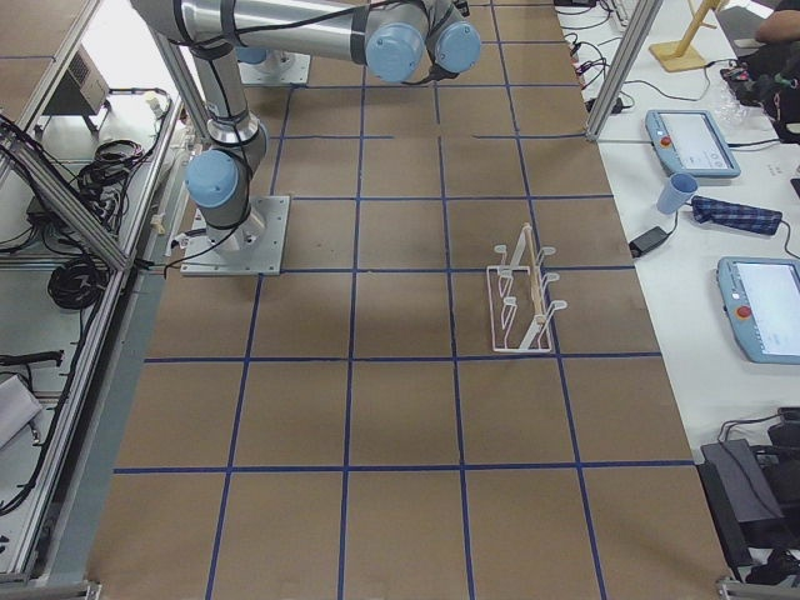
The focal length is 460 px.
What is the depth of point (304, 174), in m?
1.342
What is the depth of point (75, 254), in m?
1.957
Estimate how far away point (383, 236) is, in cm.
123.4
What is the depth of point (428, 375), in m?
1.041
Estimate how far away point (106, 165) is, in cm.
221.8
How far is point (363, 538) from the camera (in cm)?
88.3
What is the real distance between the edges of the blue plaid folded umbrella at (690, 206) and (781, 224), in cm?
23.9
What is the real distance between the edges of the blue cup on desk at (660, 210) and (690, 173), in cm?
12.4
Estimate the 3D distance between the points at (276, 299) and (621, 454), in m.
0.846
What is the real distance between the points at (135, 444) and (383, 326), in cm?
58.2
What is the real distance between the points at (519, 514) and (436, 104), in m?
1.208
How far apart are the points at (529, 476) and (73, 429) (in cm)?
161.4
